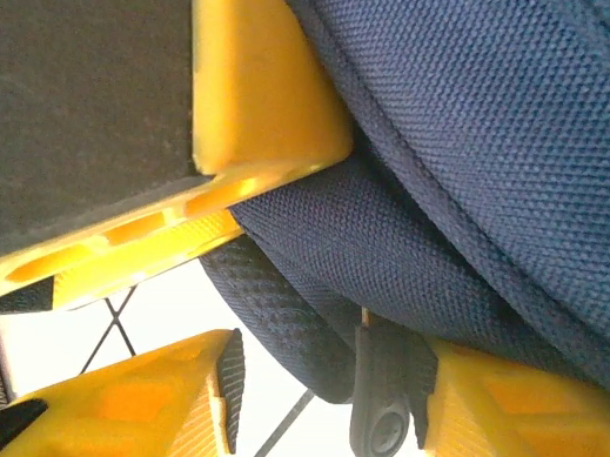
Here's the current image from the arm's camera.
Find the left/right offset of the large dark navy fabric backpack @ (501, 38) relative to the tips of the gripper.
1.9 cm right to line up with the large dark navy fabric backpack @ (501, 38).
